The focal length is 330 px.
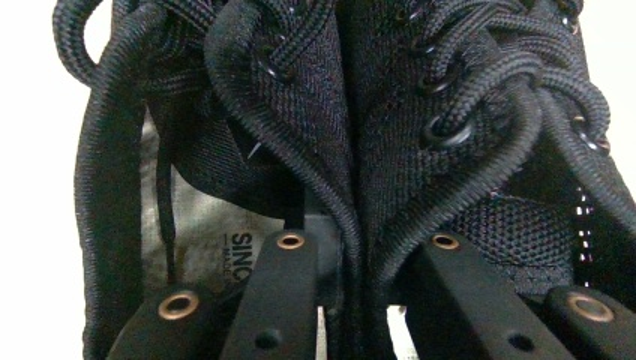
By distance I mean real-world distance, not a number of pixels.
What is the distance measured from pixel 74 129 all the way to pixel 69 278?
0.08 meters

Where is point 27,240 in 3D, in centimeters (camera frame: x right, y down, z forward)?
(-15.3, 3.2, 17.0)

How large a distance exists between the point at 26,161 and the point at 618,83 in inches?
12.47

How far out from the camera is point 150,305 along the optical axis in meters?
0.06

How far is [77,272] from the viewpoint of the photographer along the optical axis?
168 mm

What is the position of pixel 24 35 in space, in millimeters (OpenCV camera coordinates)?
(-163, -81, 181)

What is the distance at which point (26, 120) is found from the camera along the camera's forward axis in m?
0.18

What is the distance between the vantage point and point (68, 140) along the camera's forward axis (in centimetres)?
17.4

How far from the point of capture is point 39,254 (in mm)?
169

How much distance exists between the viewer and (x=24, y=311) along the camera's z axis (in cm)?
16.7

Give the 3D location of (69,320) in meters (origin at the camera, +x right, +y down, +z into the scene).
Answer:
(-0.127, 0.072, 0.166)

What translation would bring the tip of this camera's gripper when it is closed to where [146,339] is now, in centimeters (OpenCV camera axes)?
(-3.6, 1.7, -6.3)

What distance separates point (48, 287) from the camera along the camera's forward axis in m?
0.17

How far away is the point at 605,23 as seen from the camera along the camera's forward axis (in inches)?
6.77

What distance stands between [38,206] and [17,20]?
0.346 ft

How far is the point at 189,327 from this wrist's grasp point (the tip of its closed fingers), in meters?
0.07

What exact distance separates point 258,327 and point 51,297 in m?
0.18

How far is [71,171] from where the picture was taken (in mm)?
173

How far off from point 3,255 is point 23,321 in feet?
0.12

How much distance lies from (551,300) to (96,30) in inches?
9.07
